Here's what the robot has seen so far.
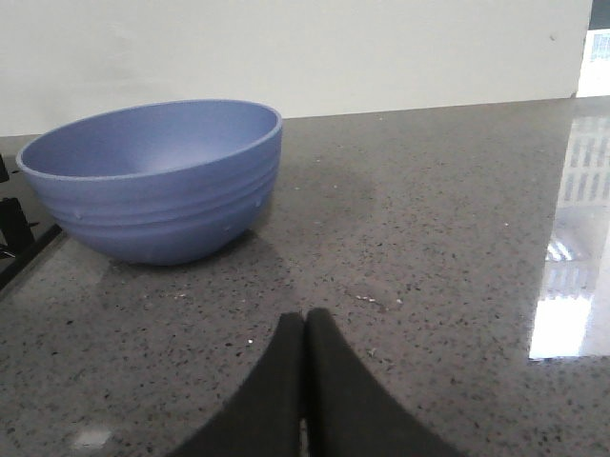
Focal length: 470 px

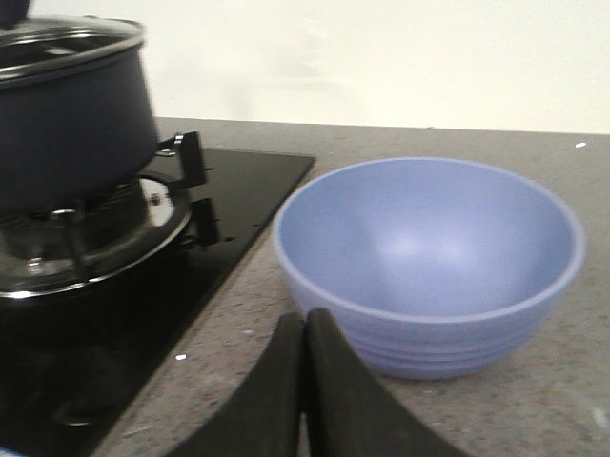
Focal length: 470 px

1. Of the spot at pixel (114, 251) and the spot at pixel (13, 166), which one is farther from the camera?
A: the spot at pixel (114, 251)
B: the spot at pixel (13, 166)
A
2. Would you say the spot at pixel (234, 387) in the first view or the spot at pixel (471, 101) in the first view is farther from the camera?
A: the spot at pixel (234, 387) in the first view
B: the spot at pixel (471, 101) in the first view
B
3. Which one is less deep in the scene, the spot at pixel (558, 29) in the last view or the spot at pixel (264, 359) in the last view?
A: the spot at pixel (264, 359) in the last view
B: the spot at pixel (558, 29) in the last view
A
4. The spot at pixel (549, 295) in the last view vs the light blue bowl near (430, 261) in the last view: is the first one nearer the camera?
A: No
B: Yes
B
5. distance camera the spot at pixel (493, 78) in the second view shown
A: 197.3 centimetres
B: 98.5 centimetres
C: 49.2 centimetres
C
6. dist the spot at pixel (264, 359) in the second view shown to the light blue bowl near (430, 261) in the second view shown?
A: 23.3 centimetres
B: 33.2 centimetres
A
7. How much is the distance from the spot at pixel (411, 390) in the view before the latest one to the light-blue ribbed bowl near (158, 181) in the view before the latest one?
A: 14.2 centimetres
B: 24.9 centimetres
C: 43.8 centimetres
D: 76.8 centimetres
A
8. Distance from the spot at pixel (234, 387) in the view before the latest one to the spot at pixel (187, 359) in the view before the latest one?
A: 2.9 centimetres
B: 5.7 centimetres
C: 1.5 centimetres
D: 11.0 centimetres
A
